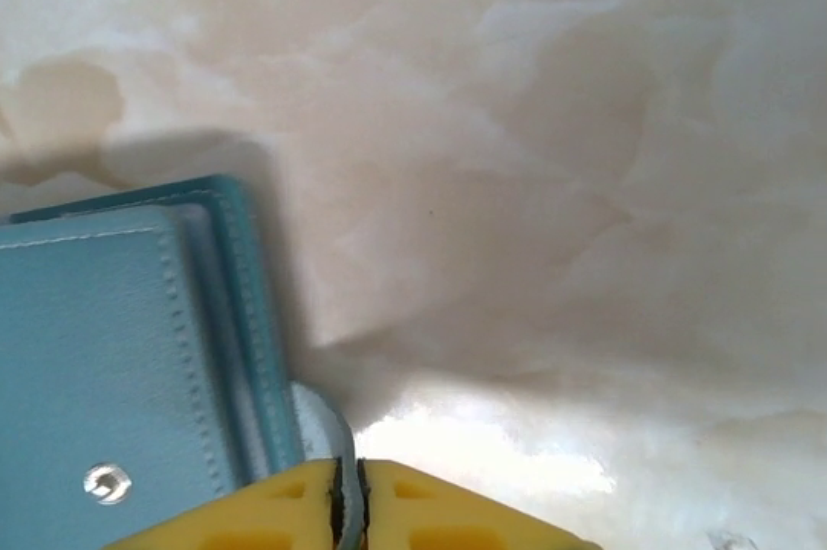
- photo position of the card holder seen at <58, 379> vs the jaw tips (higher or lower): higher
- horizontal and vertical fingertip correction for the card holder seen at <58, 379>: left by 2.2 in, up by 0.1 in
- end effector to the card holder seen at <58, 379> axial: 1.0 in
